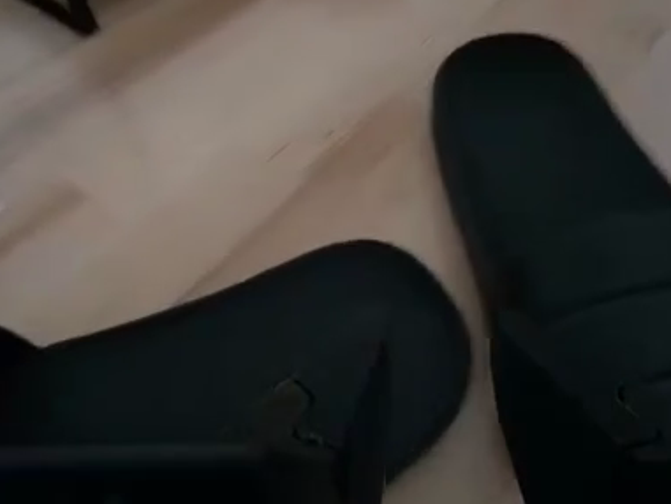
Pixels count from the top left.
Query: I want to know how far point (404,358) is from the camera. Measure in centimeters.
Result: about 18.4 cm
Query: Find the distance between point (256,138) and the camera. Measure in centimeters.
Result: about 28.5 cm
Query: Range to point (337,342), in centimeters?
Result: about 18.9 cm
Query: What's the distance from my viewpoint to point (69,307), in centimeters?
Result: about 23.6 cm
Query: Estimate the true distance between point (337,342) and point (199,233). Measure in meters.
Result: about 0.096 m
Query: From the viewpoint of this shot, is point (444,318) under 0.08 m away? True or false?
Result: false
